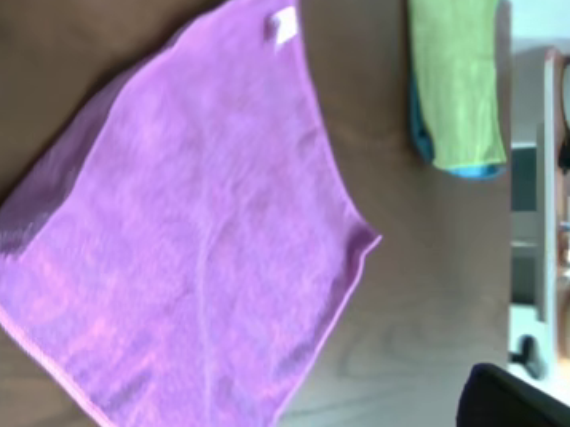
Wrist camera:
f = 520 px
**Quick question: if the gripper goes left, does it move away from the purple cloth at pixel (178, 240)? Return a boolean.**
False

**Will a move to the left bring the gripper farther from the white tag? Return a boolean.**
True

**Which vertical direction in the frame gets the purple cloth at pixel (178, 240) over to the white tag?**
Up.

